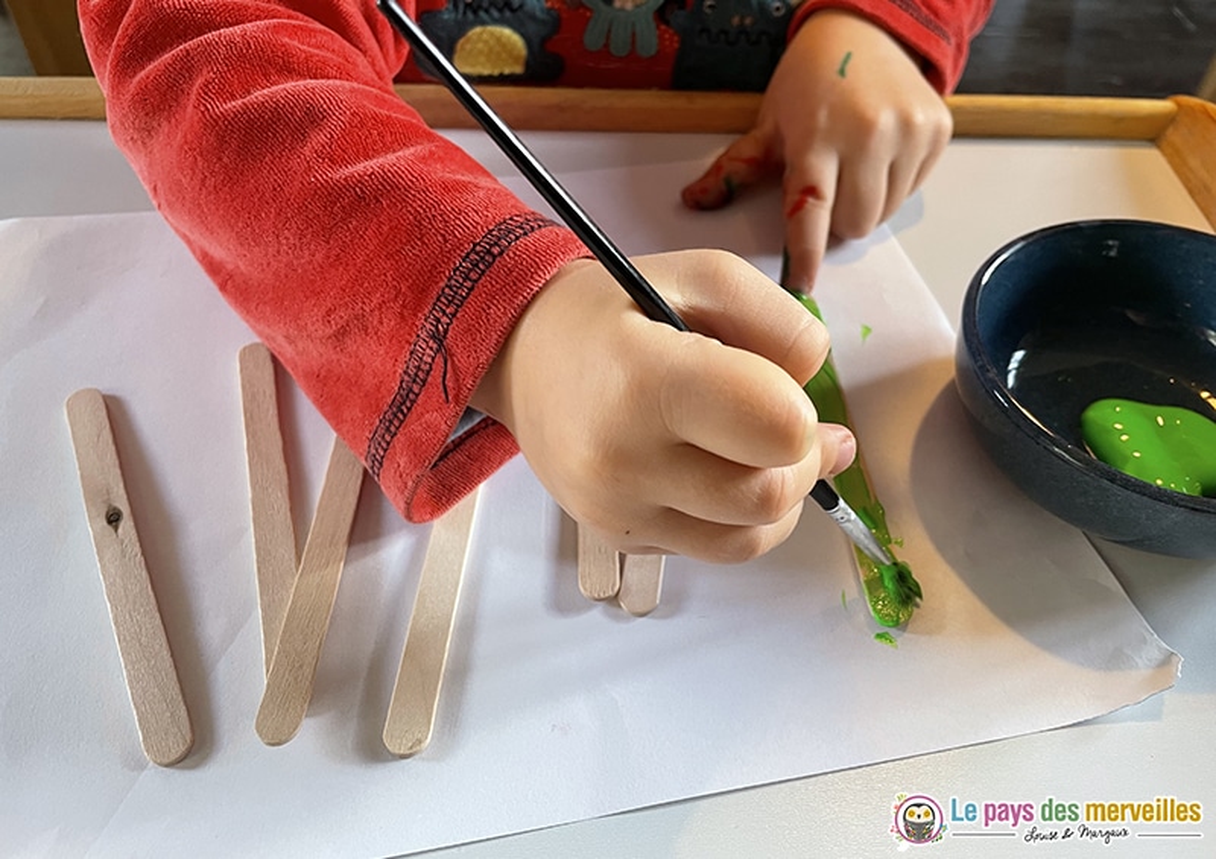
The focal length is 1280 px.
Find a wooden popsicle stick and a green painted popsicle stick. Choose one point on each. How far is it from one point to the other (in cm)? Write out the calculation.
Wooden popsicle stick: at (128, 586), depth ~ 33.7 cm
Green painted popsicle stick: at (862, 499), depth ~ 36.3 cm
Offset across the image ~ 20.0 cm
Depth offset = 36.3 - 33.7 = 2.6 cm
Distance = sqrt(offset across the image**2 + depth offset**2) = sqrt(20.0**2 + 2.6**2) = 20.2 cm
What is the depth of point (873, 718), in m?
0.322
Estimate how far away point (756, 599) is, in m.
0.343
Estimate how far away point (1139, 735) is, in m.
0.324
